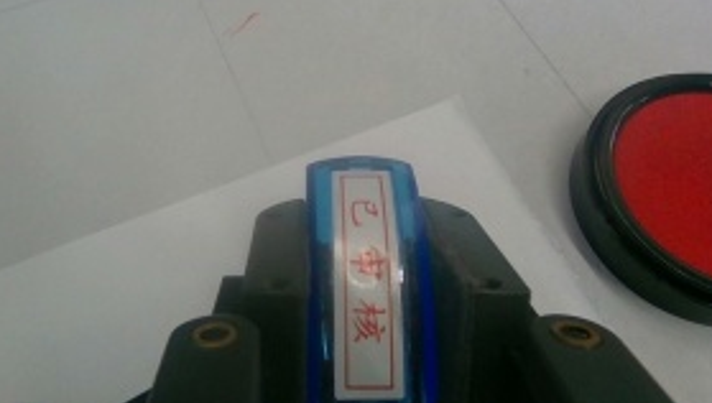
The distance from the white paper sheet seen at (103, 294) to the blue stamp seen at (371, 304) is 3.4in.
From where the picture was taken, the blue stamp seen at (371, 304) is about 3.4in away.
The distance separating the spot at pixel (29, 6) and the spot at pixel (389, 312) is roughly 6.8in.
